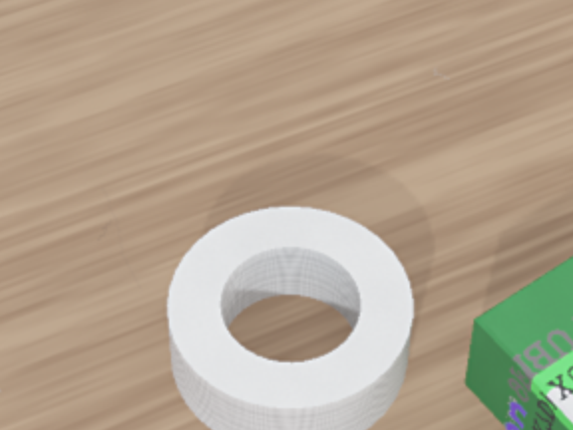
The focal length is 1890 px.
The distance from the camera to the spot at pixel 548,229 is forty-seven centimetres.
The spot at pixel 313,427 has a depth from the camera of forty-two centimetres.
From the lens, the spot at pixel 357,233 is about forty-four centimetres away.
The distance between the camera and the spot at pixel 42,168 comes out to forty-eight centimetres.
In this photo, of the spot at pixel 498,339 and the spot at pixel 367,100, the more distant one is the spot at pixel 367,100.
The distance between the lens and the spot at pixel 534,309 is forty-two centimetres.
